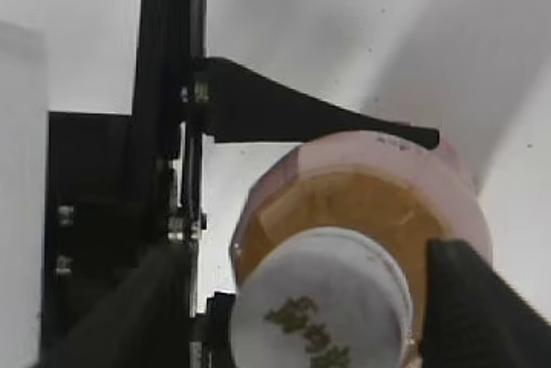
L/R offset from the jaws to the bottle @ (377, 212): Right 0.6 in
the bottle offset from fingertips along pointing direction: 1.7 in
the white cap distance (gripper tips): 0.3 in
